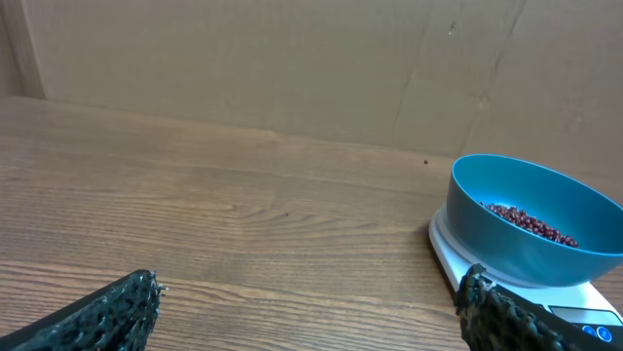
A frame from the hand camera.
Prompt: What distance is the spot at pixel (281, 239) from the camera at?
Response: Roughly 35.9cm.

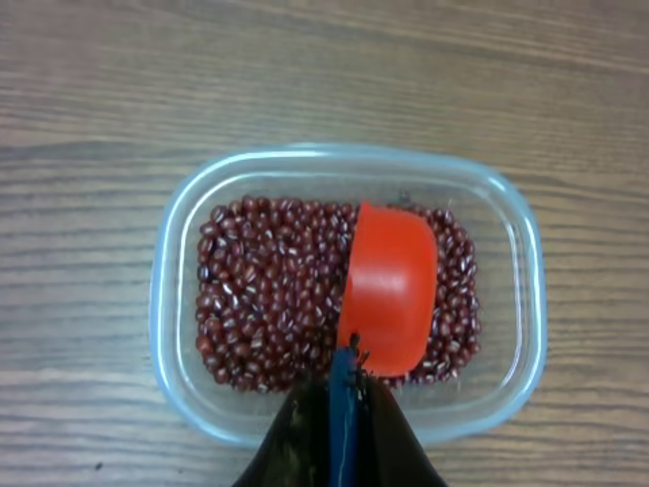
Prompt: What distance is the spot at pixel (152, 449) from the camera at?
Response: Roughly 22.3cm.

